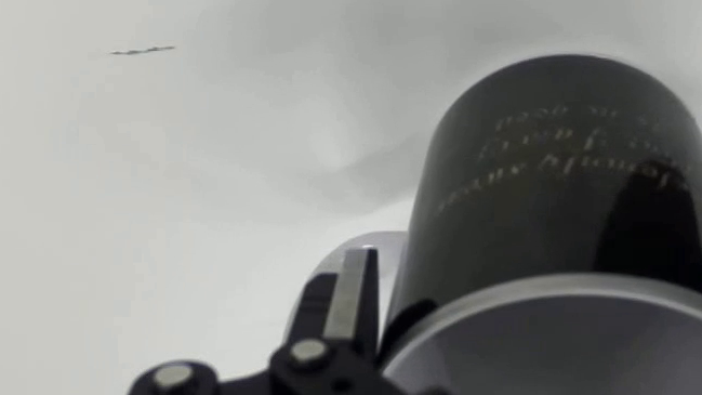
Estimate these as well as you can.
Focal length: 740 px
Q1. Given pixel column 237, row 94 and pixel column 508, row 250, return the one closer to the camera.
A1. pixel column 508, row 250

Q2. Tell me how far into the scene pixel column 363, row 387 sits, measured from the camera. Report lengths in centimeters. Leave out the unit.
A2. 10.5

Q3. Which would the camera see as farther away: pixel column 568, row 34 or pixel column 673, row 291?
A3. pixel column 568, row 34

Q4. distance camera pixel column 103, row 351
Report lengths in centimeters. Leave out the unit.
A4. 31.8

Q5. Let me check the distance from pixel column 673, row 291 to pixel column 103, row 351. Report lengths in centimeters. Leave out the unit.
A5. 25.6

